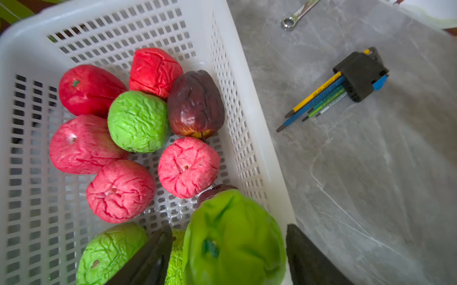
**Question:** What planar move lines the claw up with the steel wrench at (294, 17), no forward motion? Give it in centimetres.
**Answer:** 11.0 to the right, then 14.4 up

**Question:** What planar move lines the claw up with the white slotted plastic basket at (247, 111), no forward motion? Give it in centimetres.
**Answer:** 1.6 to the right, then 4.8 up

**Question:** What's the depth of the steel wrench at (294, 17) in this frame? Give it in centimetres. Number only.
**Answer:** 26.9

**Question:** The white slotted plastic basket at (247, 111): how far in front of the fingers, along the direction the hand points? Give it in centimetres. Number only.
**Answer:** 7.3

